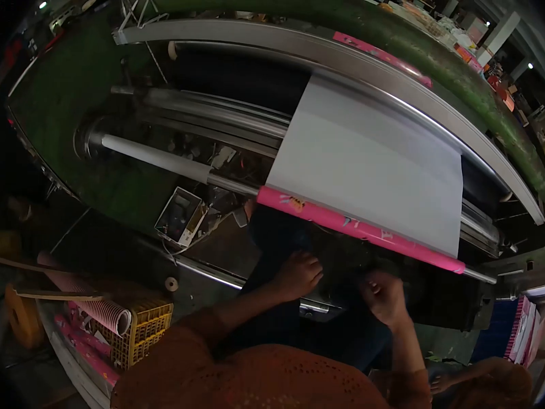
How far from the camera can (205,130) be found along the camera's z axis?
387 mm

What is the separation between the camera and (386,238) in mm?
308

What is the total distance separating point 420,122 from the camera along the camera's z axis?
38.6cm

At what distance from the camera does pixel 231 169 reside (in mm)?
996

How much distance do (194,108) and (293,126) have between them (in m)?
0.218

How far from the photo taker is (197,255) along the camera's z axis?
3.255ft

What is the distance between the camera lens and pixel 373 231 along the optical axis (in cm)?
31.0

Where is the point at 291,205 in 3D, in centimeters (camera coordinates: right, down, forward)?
(2.9, 0.1, 31.5)

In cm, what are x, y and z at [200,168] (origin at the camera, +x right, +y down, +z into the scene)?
(-11.8, -6.0, 32.6)

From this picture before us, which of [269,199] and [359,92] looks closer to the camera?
[269,199]

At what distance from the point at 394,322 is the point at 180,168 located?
458 mm

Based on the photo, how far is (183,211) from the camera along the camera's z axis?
2.733 feet

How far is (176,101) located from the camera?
1.317 ft

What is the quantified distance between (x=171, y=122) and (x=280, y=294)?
418 mm

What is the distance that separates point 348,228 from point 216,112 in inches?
13.41

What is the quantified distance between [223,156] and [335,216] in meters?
0.850

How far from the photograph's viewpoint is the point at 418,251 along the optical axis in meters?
0.320

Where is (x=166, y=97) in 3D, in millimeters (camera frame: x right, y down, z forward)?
(-256, -255, 406)

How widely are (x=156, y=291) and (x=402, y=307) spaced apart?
1064mm

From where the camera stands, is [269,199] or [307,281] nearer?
[269,199]
